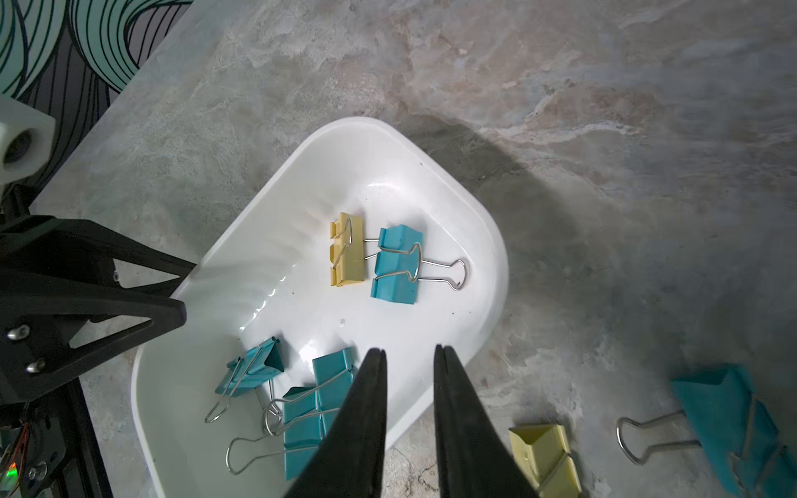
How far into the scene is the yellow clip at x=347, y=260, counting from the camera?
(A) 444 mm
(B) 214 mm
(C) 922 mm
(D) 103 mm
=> B
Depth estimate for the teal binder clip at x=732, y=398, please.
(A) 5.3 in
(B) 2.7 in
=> A
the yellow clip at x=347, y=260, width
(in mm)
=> 25 mm.
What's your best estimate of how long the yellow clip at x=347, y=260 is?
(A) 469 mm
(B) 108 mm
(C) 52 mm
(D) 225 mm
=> C
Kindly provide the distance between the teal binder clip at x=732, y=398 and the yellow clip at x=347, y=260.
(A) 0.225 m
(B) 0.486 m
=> A
